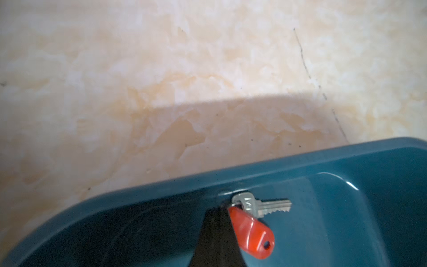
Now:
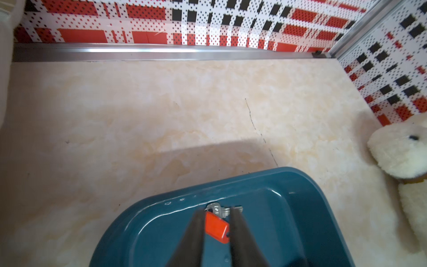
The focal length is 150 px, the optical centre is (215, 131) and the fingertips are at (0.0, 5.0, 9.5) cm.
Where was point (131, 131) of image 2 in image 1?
[109, 71]
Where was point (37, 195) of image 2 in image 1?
out of view
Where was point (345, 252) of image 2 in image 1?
out of view
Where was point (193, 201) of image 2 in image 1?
[209, 190]
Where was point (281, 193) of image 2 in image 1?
[355, 181]
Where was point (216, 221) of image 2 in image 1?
[248, 224]
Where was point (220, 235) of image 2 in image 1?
[254, 247]
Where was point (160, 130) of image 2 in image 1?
[156, 72]
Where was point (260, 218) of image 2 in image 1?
[319, 219]
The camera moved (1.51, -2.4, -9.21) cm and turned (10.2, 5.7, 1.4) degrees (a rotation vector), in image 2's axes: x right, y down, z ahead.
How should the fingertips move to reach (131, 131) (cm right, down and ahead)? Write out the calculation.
Same point in image 1: (109, 71)
Lens distortion: small
Without the rotation = (109, 71) rotated by (-10.2, -5.7, -1.4) degrees = (90, 100)
Parallax in x = 90 - 131 = -41 px
Pixels from centre = 90 - 215 = -125 px
Depth = (focal length * move right - pixels from centre * move ahead) / parallax = (150 * 1.51 - (-125) * (-9.21)) / (-41) = (226.5 - 1151.25) / (-41) = -924.75 / (-41) = 22.6 cm
Right of the camera = (x - centre x) * depth / focal length = (131 - 215) * 22.6 / 150 = -12.7 cm
Down from the camera = (y - centre y) * depth / focal length = (131 - 131) * 22.6 / 150 = 0.0 cm
From the fingertips = (right, down, depth) - fingertips = (-12.7, 0.0, 22.6) - (0.0, 5.0, 9.5) = (-12.7, -5.0, 13.1) cm
Between the fingers? no
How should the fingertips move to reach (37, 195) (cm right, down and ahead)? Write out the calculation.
Same point in image 1: out of view, so can't triangulate
Estimated depth ~ 17.0 cm
Right of the camera ~ -20.3 cm
Down from the camera ~ 6.7 cm
From the fingertips = (right, down, depth) - fingertips = (-20.3, 6.7, 17.0) - (0.0, 5.0, 9.5) = (-20.3, 1.7, 7.5) cm
Between the fingers? no
